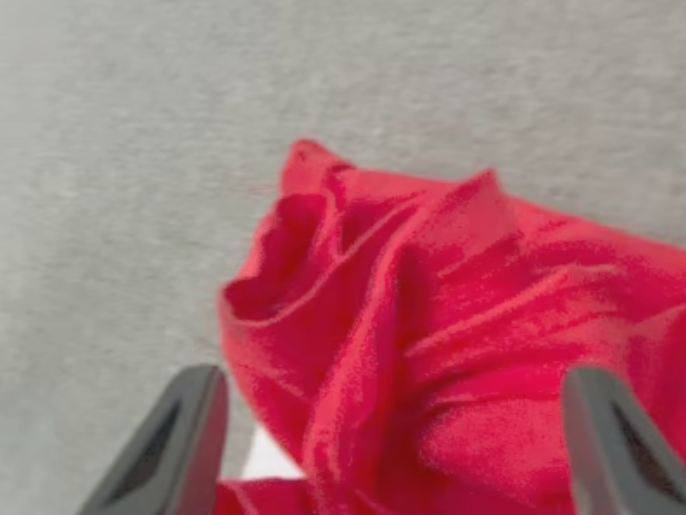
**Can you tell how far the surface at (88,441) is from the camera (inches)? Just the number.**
11.4

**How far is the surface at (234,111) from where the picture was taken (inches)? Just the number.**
11.7

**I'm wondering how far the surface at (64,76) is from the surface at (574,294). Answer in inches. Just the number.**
12.9

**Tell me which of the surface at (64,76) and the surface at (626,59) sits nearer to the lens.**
surface at (626,59)

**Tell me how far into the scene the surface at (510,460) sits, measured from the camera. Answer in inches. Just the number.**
5.2

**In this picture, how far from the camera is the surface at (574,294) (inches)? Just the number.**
5.2

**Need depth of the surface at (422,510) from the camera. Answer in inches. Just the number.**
5.6

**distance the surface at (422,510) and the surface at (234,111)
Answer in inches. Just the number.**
7.4

